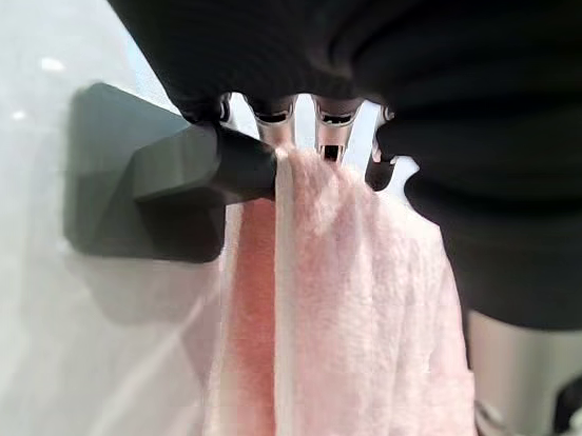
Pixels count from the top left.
Of the spot at pixel 28,21 and the spot at pixel 119,88, the camera is closer to the spot at pixel 28,21.
The estimated depth of the spot at pixel 94,76 from the camera is 15.2 cm.
The straight-line distance between the spot at pixel 28,21 and the spot at pixel 119,88 is 3.6 cm.
Comparing the spot at pixel 142,425 and the spot at pixel 31,186, the more distant object is the spot at pixel 142,425.
distance from the spot at pixel 94,76 to the spot at pixel 31,186 is roughly 5.4 cm
